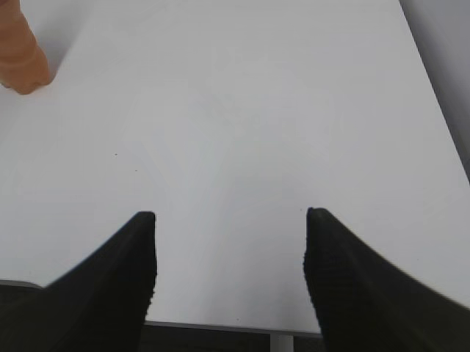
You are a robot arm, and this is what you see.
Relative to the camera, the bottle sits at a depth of forty-three centimetres.
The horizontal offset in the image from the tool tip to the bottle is twenty-four centimetres left.
